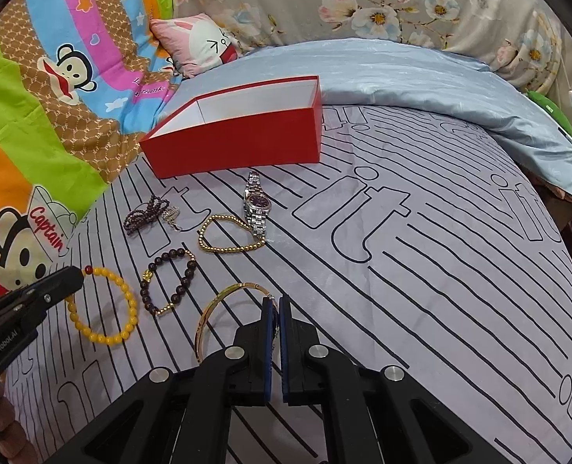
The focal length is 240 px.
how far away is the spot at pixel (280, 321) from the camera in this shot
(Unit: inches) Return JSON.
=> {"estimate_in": 3.9}
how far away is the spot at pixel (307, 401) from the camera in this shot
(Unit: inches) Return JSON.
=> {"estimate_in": 2.5}
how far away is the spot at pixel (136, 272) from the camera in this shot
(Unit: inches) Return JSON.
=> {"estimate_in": 7.9}
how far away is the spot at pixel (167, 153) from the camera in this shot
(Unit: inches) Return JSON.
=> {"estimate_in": 10.8}
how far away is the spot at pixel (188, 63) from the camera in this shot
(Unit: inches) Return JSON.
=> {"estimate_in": 29.2}
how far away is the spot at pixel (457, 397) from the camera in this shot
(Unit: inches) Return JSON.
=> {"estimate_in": 3.6}
